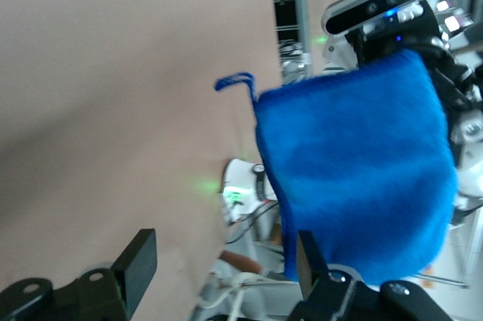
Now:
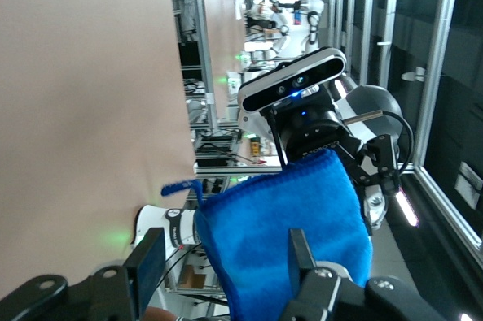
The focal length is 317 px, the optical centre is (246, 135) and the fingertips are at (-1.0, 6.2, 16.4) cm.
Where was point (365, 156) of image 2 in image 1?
[471, 85]
